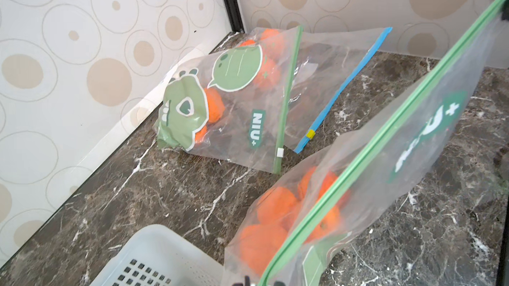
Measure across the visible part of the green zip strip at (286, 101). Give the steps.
True size ≈ 25.8 cm
Endpoints: (275, 173), (299, 25)
Apparent size = √((299 - 275)² + (173 - 25)²) = 150 px
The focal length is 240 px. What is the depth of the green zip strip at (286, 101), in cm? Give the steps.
Distance from the camera = focal length × true size / apparent size = 240 × 25.8 / 150 = 41.3 cm
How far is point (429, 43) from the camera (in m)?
0.562
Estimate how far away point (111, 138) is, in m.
0.609
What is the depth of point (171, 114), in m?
0.489
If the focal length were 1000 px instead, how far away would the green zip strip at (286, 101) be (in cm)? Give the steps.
Distance from the camera = focal length × true size / apparent size = 1000 × 25.8 / 150 = 172.0 cm
